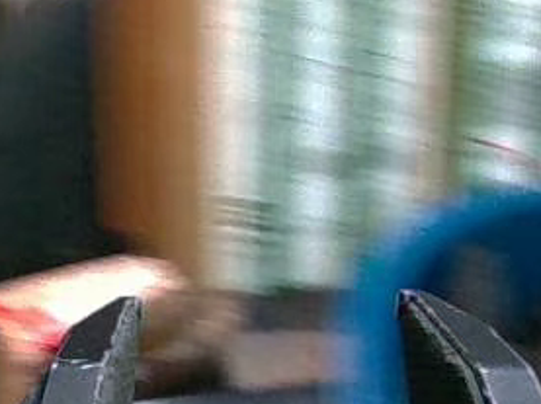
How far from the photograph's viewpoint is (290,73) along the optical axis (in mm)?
337

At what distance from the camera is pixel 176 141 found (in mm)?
323

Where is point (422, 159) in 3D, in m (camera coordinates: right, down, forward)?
(0.069, -0.020, 0.378)

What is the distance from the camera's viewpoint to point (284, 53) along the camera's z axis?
33.4cm

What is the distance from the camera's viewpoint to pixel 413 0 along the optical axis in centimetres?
35.8

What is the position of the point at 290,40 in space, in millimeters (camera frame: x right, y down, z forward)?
(7, -67, 334)

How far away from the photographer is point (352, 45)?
0.35m

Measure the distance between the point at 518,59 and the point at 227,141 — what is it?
15.3 centimetres

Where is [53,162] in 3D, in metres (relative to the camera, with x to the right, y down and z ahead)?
(-0.112, -0.020, 0.402)

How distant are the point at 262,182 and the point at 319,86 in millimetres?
47

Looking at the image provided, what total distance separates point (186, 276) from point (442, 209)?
0.375ft

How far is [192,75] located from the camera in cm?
31.9

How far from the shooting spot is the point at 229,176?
1.099 feet

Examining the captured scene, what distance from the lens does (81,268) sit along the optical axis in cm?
42.3

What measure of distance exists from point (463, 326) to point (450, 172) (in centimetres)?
29.6

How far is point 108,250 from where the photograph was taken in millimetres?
406

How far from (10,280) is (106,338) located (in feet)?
1.10

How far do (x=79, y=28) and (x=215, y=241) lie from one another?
0.442 feet
